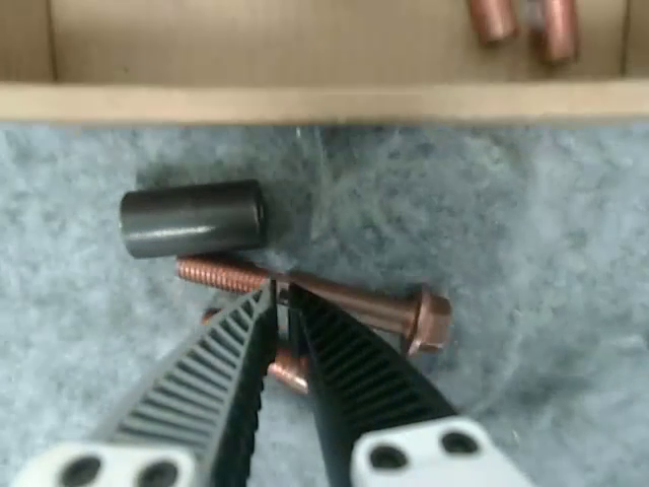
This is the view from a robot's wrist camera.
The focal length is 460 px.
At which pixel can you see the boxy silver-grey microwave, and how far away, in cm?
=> no boxy silver-grey microwave in this image
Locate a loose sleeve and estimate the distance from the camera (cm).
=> (192, 217), 12.5 centimetres
